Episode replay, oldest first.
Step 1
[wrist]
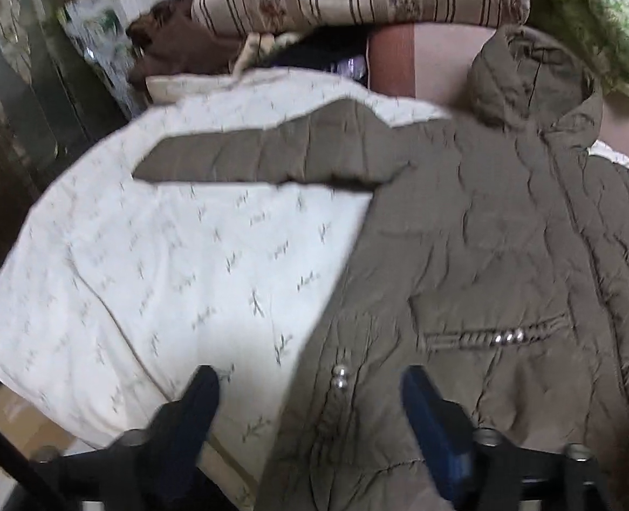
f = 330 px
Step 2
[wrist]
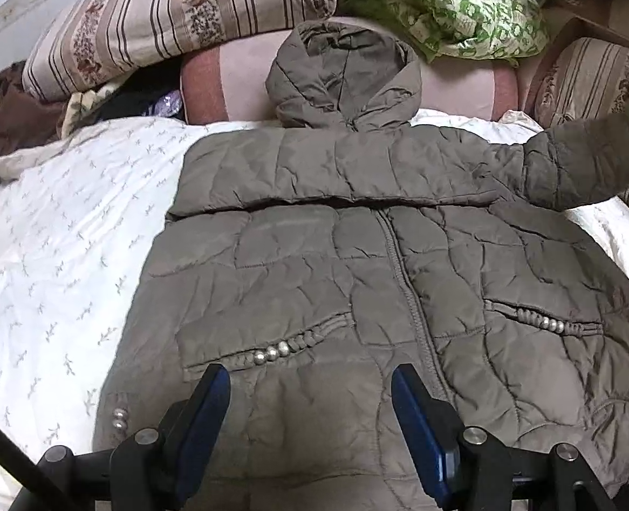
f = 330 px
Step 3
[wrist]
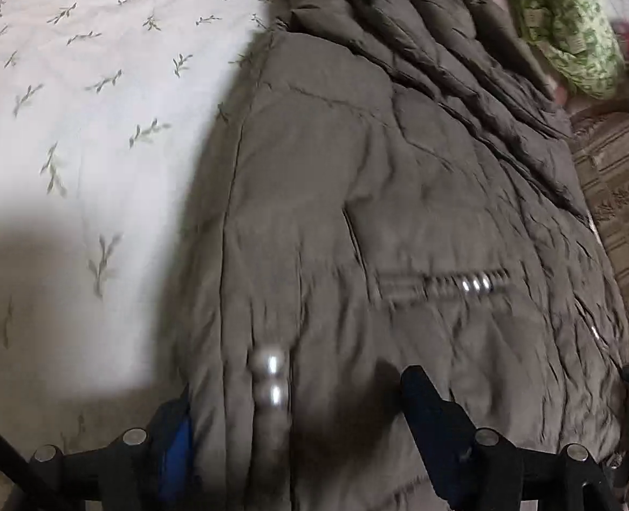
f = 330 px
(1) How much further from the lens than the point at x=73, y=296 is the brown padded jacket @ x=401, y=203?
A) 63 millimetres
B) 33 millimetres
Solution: A) 63 millimetres
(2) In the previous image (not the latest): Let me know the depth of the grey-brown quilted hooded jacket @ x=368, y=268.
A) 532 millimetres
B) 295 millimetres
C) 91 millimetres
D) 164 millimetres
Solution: B) 295 millimetres
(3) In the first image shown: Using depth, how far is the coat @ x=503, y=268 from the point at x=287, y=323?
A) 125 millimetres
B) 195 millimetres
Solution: B) 195 millimetres
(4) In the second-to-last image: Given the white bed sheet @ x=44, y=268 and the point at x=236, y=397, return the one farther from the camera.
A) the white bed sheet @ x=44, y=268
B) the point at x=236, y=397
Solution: A) the white bed sheet @ x=44, y=268
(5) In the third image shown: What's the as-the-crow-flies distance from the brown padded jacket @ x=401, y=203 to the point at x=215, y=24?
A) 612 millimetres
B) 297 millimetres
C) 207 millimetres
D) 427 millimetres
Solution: C) 207 millimetres
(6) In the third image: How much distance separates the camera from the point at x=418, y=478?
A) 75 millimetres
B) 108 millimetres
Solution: B) 108 millimetres
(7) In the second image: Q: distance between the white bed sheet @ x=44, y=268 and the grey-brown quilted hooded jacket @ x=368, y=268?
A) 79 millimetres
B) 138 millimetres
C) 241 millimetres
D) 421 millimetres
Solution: D) 421 millimetres
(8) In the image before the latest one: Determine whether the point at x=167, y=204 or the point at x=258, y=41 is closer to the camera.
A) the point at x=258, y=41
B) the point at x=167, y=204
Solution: B) the point at x=167, y=204
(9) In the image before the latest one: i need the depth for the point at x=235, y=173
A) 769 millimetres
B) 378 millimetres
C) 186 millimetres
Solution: B) 378 millimetres
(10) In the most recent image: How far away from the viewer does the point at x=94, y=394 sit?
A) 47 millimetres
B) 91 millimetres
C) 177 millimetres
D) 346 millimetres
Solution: B) 91 millimetres
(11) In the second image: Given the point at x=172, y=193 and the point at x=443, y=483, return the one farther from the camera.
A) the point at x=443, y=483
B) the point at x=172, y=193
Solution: B) the point at x=172, y=193
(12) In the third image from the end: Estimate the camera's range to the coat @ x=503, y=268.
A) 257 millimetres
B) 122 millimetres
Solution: A) 257 millimetres
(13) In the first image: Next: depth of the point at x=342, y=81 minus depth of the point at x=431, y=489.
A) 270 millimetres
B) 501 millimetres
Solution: B) 501 millimetres
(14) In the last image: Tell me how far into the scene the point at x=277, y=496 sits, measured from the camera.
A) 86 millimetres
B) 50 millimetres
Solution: A) 86 millimetres
